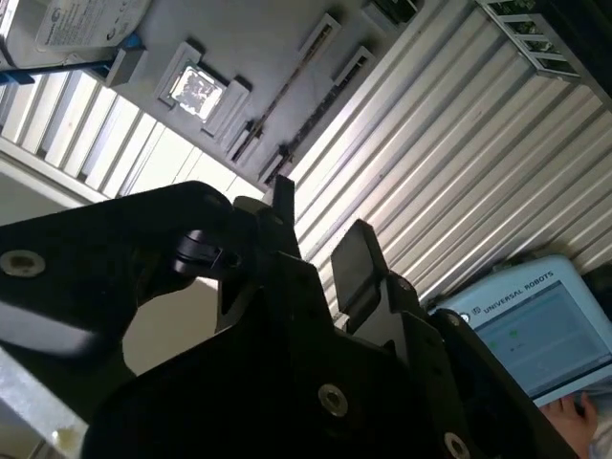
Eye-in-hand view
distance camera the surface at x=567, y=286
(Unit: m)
About 0.399 m.
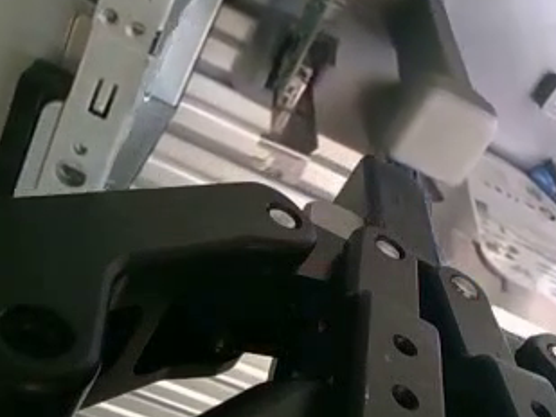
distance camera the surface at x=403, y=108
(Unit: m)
About 0.230 m.
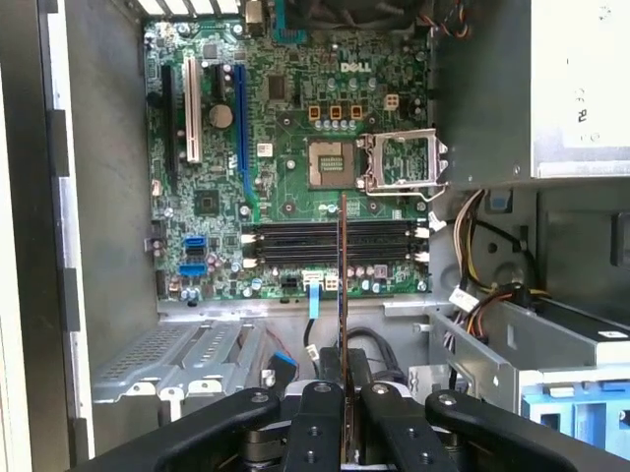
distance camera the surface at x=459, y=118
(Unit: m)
About 0.300 m.
